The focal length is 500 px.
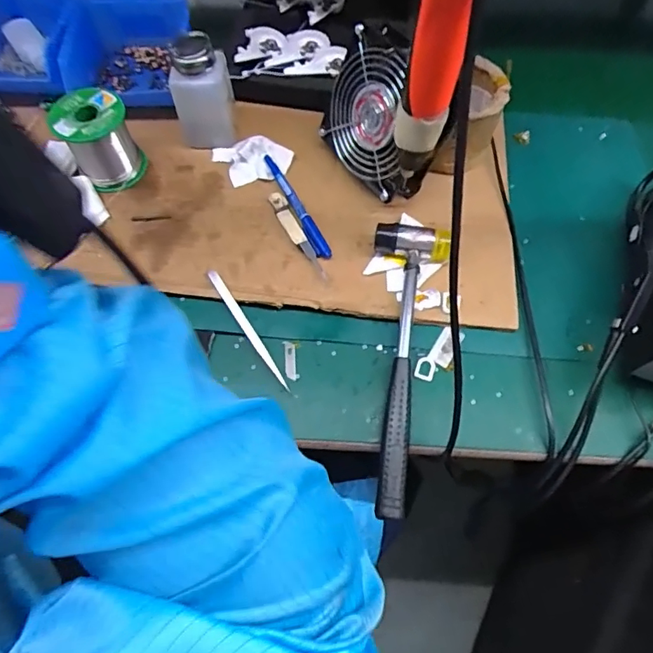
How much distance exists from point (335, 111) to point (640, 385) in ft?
1.26

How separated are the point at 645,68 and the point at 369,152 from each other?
0.43 m

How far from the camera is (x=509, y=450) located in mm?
416

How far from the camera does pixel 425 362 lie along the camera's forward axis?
44.2cm

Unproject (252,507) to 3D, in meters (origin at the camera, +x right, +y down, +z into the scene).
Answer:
(-0.027, 0.067, 0.183)

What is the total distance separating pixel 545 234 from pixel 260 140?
312 mm

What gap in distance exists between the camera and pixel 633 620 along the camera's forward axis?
51.9 cm

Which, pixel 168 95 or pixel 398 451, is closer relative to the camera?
pixel 398 451

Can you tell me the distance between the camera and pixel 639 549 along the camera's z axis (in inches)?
22.77

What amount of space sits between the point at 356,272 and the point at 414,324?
0.246 feet

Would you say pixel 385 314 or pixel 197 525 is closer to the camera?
pixel 197 525

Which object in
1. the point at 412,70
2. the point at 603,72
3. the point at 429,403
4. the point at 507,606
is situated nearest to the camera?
the point at 412,70

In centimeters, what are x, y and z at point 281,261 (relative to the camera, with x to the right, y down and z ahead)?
(-4.3, -6.2, 47.0)

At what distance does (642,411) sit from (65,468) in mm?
448

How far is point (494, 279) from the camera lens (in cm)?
46.2

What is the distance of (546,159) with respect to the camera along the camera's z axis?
1.789 feet

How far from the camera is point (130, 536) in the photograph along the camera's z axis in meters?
0.17

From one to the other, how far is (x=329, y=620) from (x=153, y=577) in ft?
0.23

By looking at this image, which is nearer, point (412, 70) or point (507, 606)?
point (412, 70)

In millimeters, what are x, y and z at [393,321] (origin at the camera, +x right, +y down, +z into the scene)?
(62, -5, 457)

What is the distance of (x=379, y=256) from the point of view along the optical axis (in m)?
0.48

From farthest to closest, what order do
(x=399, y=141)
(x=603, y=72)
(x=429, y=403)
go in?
(x=603, y=72) > (x=429, y=403) > (x=399, y=141)

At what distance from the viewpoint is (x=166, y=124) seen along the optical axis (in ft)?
1.74
